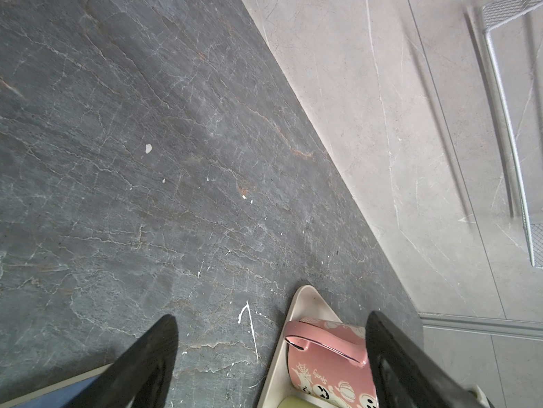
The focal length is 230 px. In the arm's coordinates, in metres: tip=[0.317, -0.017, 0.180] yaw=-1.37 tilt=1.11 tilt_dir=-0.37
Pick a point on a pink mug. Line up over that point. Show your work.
Pink mug: at (327, 354)
Where the gripper would land: (132, 314)
Gap right in the image ~ 0.199 m
Gap up in the image ~ -0.046 m
Image right, in the arm's axes = (cos(yaw), sin(yaw)) = (cos(-1.37), sin(-1.37)) = (0.199, -0.980)
Image up, in the arm's axes = (-sin(yaw), cos(yaw)) = (0.980, 0.199)
Move = gap right * image right + gap up * image up = 0.199 * (0.199, -0.980) + (-0.046) * (0.980, 0.199) = (-0.005, -0.204) m
Target = tip + move = (0.317, -0.017) + (-0.005, -0.204) = (0.312, -0.221) m
Length of the move = sqrt((-0.005)**2 + (-0.204)**2) = 0.204 m
Already lined up (within 0.02 m)? 0.204 >= 0.02, so no
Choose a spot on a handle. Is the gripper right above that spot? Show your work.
Handle: at (302, 332)
Where the gripper would land: (132, 314)
Gap right in the image ~ 0.172 m
Gap up in the image ~ -0.024 m
Image right, in the arm's axes = (cos(yaw), sin(yaw)) = (cos(-1.37), sin(-1.37)) = (0.199, -0.980)
Image up, in the arm's axes = (-sin(yaw), cos(yaw)) = (0.980, 0.199)
Move = gap right * image right + gap up * image up = 0.172 * (0.199, -0.980) + (-0.024) * (0.980, 0.199) = (0.011, -0.173) m
Target = tip + move = (0.317, -0.017) + (0.011, -0.173) = (0.328, -0.190) m
Length of the move = sqrt(0.011**2 + (-0.173)**2) = 0.173 m
Lined up (within 0.02 m)? 0.173 >= 0.02, so no
